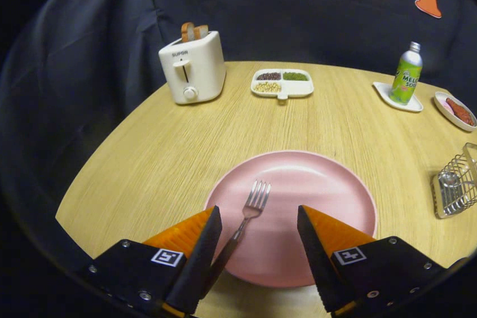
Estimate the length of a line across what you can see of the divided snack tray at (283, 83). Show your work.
Real size ≈ 16.8 cm
Edge pixels: (250, 84), (313, 84)
Size in the image = 313 − 250 = 63 px
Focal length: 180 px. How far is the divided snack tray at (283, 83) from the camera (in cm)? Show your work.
Distance from the camera = focal length × real size ÷ size in the image = 180 × 16.8 ÷ 63 = 48.0 cm
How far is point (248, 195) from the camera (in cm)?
23.2
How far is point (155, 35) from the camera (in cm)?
69.7
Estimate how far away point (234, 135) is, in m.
0.34
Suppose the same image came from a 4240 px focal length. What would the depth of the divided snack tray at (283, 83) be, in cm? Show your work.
Distance from the camera = focal length × real size ÷ size in the image = 4240 × 16.8 ÷ 63 = 1130.7 cm
